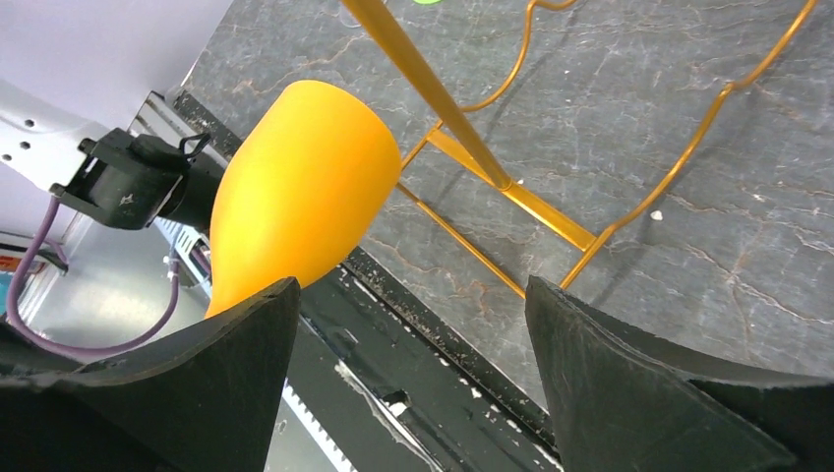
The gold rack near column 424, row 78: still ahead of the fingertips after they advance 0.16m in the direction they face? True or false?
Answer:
False
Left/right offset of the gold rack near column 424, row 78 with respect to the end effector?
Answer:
0.005m right
